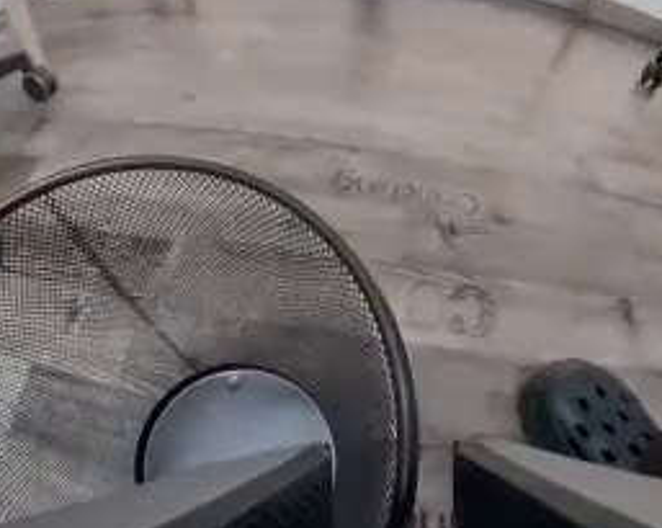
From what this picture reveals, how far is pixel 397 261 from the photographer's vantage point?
45.6 centimetres

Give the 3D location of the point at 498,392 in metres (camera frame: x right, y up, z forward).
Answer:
(0.172, -0.138, 0.369)

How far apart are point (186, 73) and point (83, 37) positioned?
0.387m

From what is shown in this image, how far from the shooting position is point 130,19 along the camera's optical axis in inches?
32.23

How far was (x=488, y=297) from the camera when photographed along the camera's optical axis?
1.403ft

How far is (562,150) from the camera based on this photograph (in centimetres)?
56.5

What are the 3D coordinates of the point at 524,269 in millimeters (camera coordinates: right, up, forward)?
(241, -7, 446)

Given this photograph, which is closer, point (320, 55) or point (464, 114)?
point (464, 114)

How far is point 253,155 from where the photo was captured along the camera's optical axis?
553 mm

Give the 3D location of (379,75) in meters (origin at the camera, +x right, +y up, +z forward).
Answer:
(0.083, 0.346, 0.662)

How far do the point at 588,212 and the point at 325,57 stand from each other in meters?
0.549

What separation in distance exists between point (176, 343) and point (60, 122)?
0.506 metres

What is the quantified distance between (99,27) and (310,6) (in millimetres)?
522

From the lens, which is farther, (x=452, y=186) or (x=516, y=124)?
(x=516, y=124)

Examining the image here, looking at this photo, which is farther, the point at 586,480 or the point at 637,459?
the point at 637,459

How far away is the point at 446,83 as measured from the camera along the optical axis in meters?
0.655

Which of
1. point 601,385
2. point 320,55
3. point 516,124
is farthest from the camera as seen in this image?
point 320,55

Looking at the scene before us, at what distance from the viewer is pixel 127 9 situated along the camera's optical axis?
2.809 feet

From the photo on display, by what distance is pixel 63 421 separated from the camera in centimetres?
36.0

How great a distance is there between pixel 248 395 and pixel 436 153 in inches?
16.63

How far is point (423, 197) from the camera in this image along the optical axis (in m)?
0.509

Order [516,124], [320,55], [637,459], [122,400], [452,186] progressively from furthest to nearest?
[320,55]
[516,124]
[452,186]
[122,400]
[637,459]

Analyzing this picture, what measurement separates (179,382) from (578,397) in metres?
0.390
